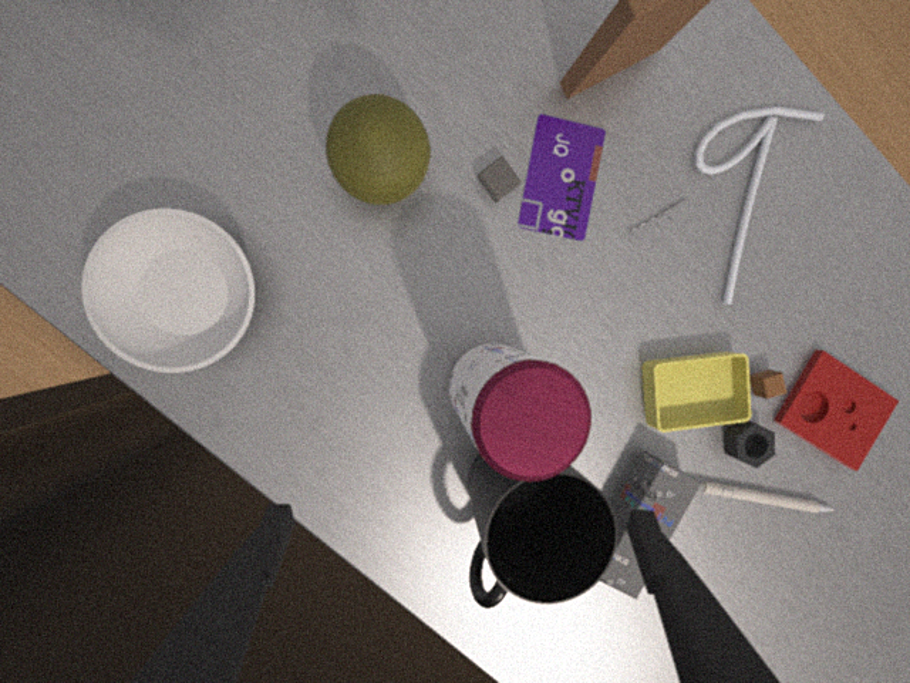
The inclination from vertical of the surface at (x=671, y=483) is 90°.
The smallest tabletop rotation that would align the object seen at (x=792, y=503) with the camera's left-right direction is 12°.
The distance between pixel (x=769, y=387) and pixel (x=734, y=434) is 5cm.
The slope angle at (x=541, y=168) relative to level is 0°.
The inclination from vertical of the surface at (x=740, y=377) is 3°.
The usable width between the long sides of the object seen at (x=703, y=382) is 5cm.
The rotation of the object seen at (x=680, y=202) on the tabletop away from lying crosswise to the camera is 30°.
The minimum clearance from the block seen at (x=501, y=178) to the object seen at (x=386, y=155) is 4cm.
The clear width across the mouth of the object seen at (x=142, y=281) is 10cm.
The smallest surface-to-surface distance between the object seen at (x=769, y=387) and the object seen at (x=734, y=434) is 2cm.
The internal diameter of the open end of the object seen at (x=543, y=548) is 8cm.
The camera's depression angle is 82°.
